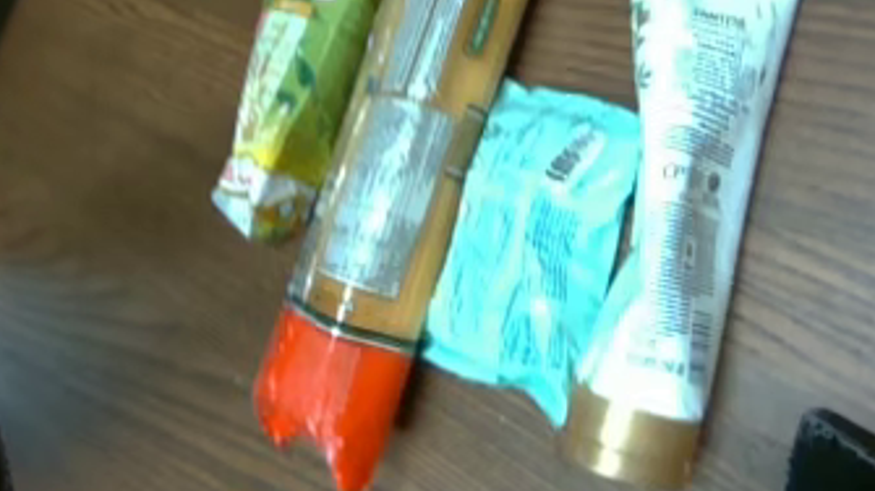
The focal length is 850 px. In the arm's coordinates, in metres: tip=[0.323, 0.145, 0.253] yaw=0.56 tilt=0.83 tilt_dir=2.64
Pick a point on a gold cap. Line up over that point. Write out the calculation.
Gold cap: pixel (633, 442)
Where the gripper would land: (709, 409)
Error right in the picture ≈ -0.024 m
Error up in the picture ≈ -0.011 m
Picture right, in the arm's axes = (cos(yaw), sin(yaw)) = (cos(0.56), sin(0.56)) = (0.847, 0.531)
Picture up, in the arm's axes = (-sin(yaw), cos(yaw)) = (-0.531, 0.847)
Move = error right · picture right + error up · picture up = -0.024 · (0.847, 0.531) + (-0.011) · (-0.531, 0.847) = (-0.014, -0.022) m
Goal = tip + move = (0.323, 0.145) + (-0.014, -0.022) = (0.309, 0.123) m
Distance to move = √((-0.014)² + (-0.022)²) = 0.026 m
Lined up already (within 0.02 m)? 0.026 ≥ 0.02, so no
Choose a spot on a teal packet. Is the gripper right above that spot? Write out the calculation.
Teal packet: pixel (531, 238)
Where the gripper would land: (709, 409)
Error right in the picture ≈ -0.062 m
Error up in the picture ≈ 0.063 m
Picture right, in the arm's axes = (cos(yaw), sin(yaw)) = (cos(0.56), sin(0.56)) = (0.847, 0.531)
Picture up, in the arm's axes = (-sin(yaw), cos(yaw)) = (-0.531, 0.847)
Move = error right · picture right + error up · picture up = -0.062 · (0.847, 0.531) + 0.063 · (-0.531, 0.847) = (-0.086, 0.020) m
Goal = tip + move = (0.323, 0.145) + (-0.086, 0.020) = (0.237, 0.165) m
Distance to move = √((-0.086)² + 0.020²) = 0.088 m
Lined up (within 0.02 m)? 0.088 ≥ 0.02, so no
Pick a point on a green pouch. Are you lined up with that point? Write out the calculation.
Green pouch: pixel (299, 92)
Where the gripper would land: (709, 409)
Error right in the picture ≈ -0.172 m
Error up in the picture ≈ 0.141 m
Picture right, in the arm's axes = (cos(yaw), sin(yaw)) = (cos(0.56), sin(0.56)) = (0.847, 0.531)
Picture up, in the arm's axes = (-sin(yaw), cos(yaw)) = (-0.531, 0.847)
Move = error right · picture right + error up · picture up = -0.172 · (0.847, 0.531) + 0.141 · (-0.531, 0.847) = (-0.221, 0.028) m
Goal = tip + move = (0.323, 0.145) + (-0.221, 0.028) = (0.102, 0.173) m
Distance to move = √((-0.221)² + 0.028²) = 0.223 m
Lined up (within 0.02 m)? 0.223 ≥ 0.02, so no
